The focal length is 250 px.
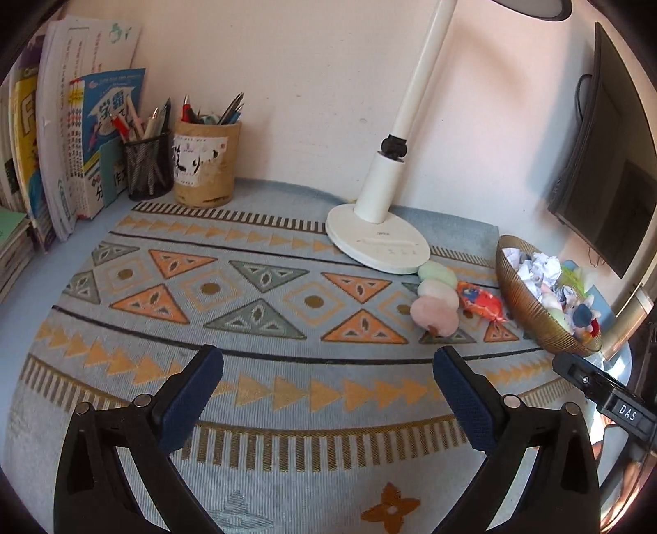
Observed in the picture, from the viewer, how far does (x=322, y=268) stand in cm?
28.7

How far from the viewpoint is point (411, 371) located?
0.678 feet

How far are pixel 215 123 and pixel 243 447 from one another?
1.181 ft

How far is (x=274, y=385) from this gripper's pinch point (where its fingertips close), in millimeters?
72

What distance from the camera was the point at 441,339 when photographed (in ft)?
0.804

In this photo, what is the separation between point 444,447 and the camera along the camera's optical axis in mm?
152

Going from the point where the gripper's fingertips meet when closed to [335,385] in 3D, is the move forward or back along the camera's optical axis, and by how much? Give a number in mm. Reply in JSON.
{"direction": "forward", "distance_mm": 52}

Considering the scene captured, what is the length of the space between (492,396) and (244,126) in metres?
0.421

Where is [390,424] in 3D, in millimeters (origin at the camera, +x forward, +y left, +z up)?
(164, -49, -115)

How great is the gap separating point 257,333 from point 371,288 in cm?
13.9

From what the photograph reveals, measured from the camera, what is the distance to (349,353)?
20.8 cm

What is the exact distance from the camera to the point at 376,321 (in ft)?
0.800

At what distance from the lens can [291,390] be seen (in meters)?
0.171

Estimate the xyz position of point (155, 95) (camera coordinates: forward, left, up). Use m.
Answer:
(0.261, 0.276, 0.289)

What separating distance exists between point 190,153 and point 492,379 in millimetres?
448

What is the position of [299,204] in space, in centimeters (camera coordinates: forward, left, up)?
(38.9, 4.2, 11.0)

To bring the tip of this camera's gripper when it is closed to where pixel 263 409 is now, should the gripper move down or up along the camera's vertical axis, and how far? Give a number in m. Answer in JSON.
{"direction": "down", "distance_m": 0.059}

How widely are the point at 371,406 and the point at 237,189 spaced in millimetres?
363

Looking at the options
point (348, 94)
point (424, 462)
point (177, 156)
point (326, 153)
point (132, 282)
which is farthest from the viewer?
point (326, 153)

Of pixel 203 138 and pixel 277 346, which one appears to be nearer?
pixel 277 346

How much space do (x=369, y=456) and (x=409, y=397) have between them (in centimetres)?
6.4

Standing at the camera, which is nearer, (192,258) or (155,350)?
(155,350)

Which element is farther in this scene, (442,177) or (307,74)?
(442,177)

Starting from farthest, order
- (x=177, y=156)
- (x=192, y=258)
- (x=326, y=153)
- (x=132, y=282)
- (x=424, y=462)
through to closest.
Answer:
(x=326, y=153)
(x=177, y=156)
(x=192, y=258)
(x=132, y=282)
(x=424, y=462)

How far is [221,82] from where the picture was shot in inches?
10.85

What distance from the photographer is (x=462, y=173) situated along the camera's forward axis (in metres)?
0.400

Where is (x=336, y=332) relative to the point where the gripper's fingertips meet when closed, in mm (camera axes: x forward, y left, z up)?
(92, -10, -18)
